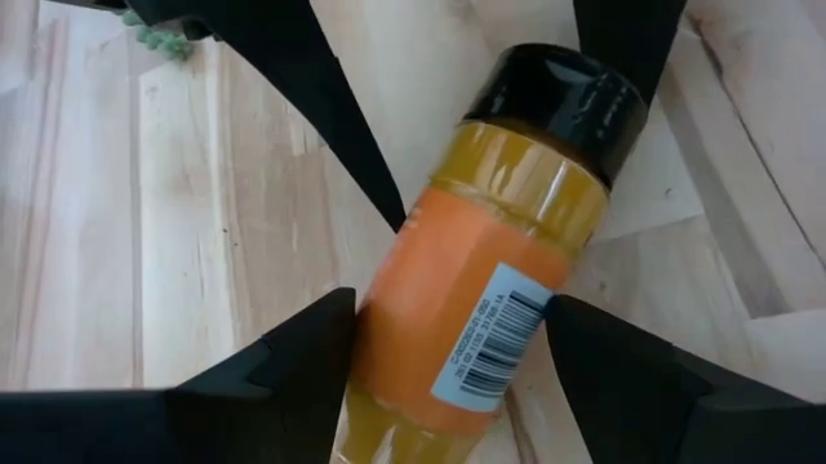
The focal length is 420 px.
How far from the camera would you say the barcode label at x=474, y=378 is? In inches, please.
In camera coordinates, the barcode label at x=474, y=378 has a depth of 3.5 in.
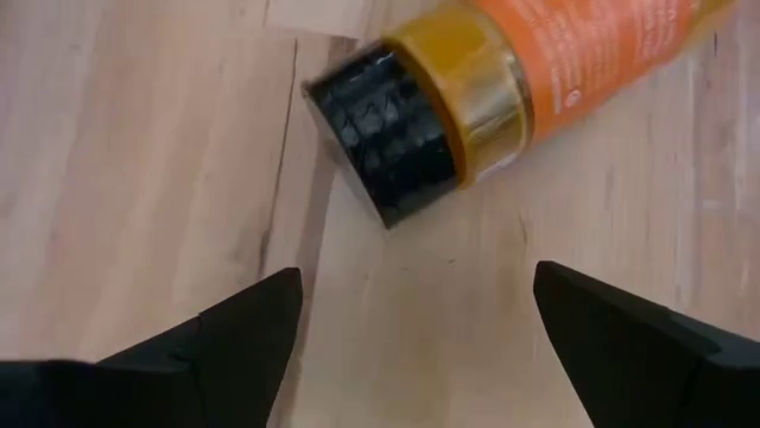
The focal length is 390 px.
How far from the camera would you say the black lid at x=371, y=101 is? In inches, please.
In camera coordinates, the black lid at x=371, y=101 has a depth of 3.3 in.
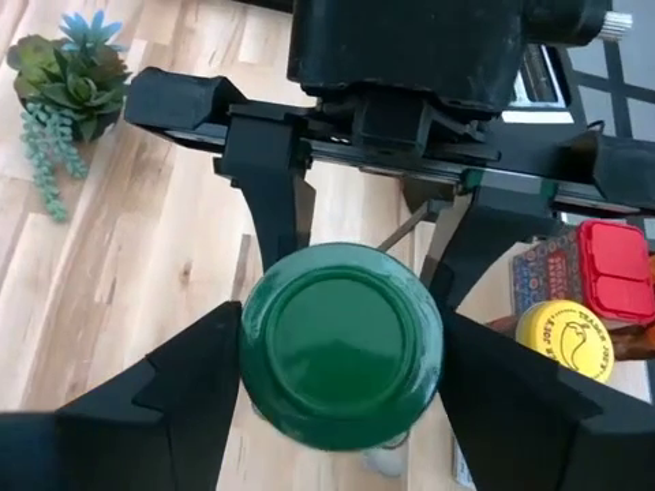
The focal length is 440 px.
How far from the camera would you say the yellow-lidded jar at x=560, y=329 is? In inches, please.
In camera coordinates, the yellow-lidded jar at x=560, y=329 has a depth of 9.0 in.
